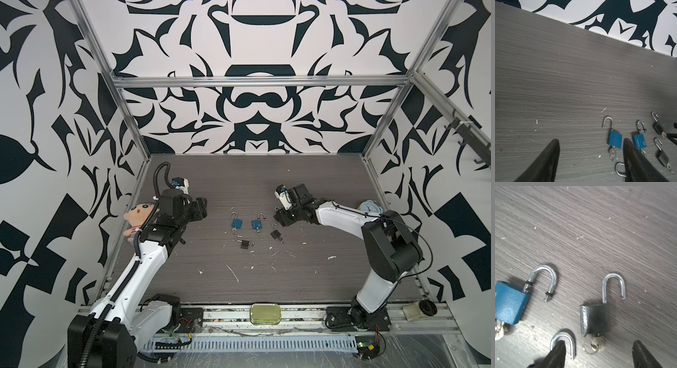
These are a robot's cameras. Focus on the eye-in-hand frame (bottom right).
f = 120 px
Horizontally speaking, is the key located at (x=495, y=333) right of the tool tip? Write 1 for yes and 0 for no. 0
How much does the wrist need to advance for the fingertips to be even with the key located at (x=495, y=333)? 1.2 in
